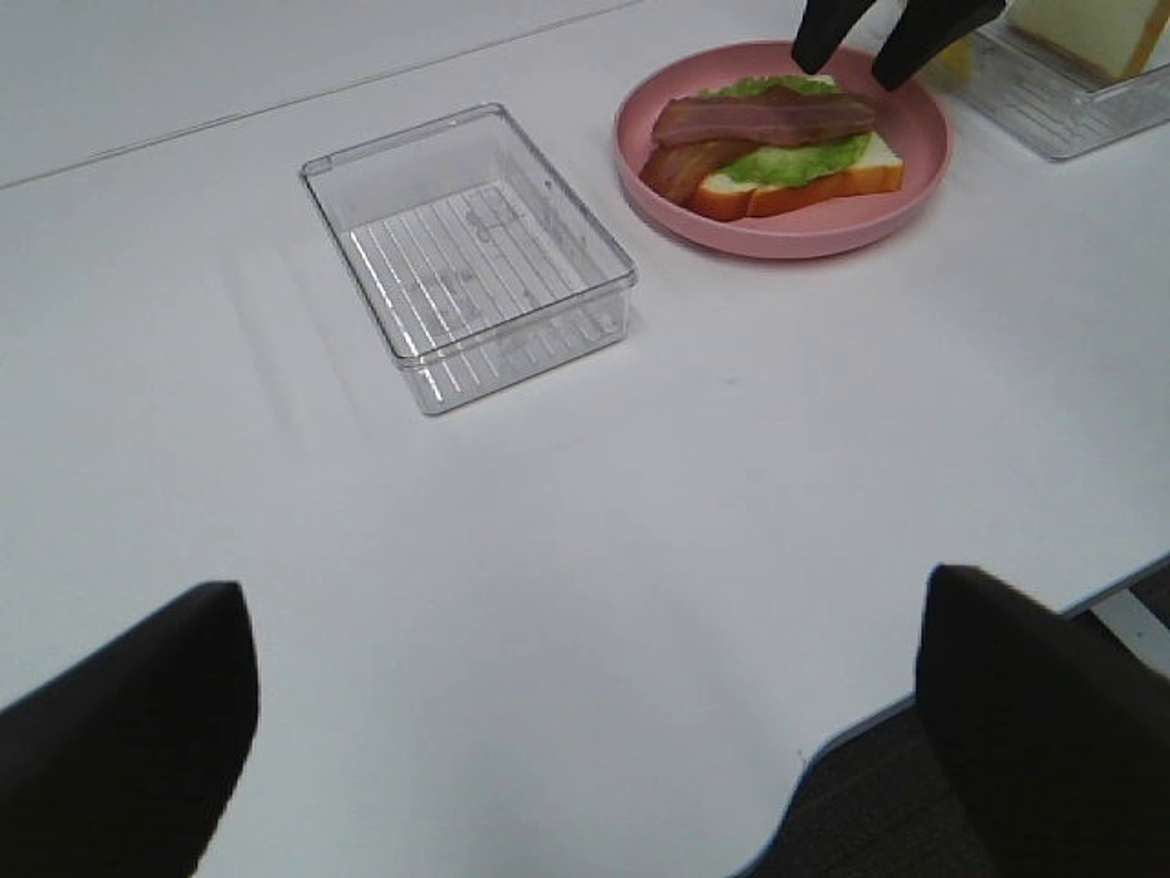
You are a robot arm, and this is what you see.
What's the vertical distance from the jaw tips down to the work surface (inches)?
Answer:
9.7in.
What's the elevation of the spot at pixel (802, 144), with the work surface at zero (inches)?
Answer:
1.3in.
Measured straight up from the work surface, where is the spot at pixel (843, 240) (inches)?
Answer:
0.7in.
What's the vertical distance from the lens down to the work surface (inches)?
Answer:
14.1in.
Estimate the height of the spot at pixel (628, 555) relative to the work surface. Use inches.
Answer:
0.0in.
